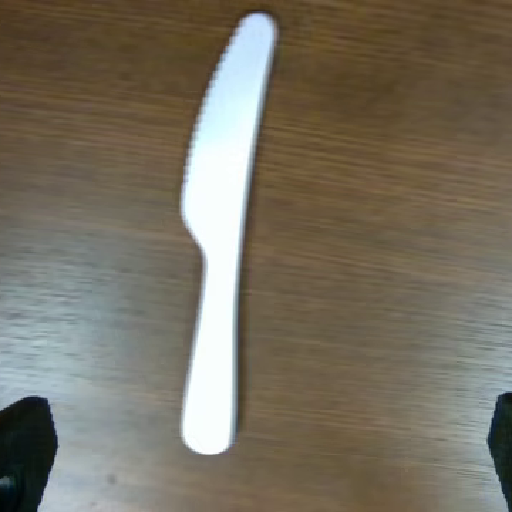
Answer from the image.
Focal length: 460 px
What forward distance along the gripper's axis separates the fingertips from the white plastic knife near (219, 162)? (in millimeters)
88 mm
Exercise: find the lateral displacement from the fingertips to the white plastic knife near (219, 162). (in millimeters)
left 19 mm
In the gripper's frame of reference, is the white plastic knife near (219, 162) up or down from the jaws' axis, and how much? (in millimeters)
up 31 mm
